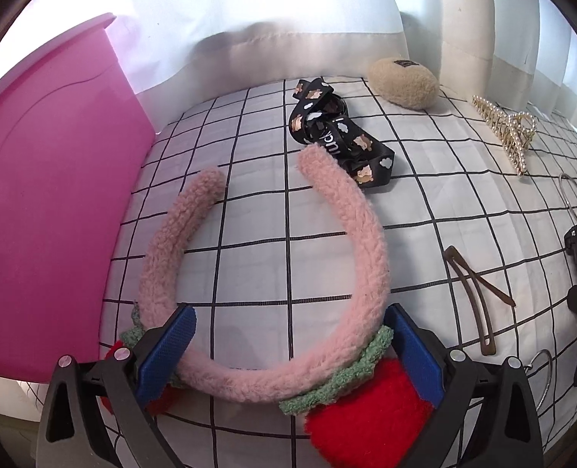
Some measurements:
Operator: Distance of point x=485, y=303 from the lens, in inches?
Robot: About 3.7in
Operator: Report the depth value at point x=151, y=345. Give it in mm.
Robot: About 70mm
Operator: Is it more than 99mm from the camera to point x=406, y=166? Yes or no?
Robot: Yes
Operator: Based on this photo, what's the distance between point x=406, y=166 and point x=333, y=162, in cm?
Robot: About 5.9cm
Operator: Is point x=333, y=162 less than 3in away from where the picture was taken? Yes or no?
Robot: No
